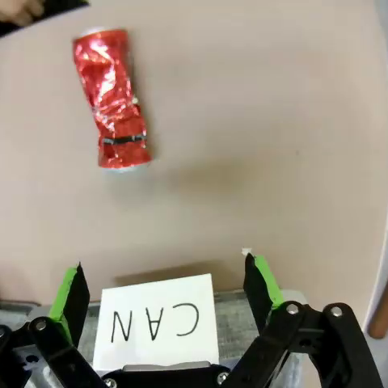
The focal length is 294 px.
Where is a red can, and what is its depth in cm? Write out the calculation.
Location: (114, 97)
Opposite edges: (89, 104), (134, 95)
Size in pixels = sqrt((134 - 89)^2 + (104 - 95)^2) = 46 px
Physical size ≈ 3.9 cm
Depth = focal length * physical size / size in pixels = 294 * 3.9 / 46 = 24.9 cm
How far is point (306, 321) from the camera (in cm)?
8.9
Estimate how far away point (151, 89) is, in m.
0.268
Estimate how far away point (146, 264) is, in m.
0.328
